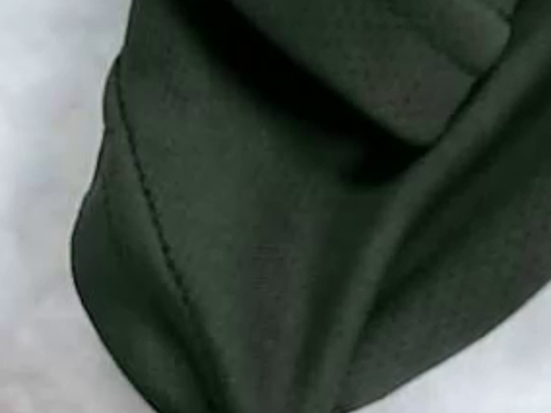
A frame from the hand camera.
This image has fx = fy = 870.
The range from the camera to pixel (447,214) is 13 cm.
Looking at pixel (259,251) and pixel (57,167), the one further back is pixel (57,167).
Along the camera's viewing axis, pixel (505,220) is 13 cm out.
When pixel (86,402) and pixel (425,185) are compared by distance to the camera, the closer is pixel (425,185).
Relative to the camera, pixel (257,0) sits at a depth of 13 cm.
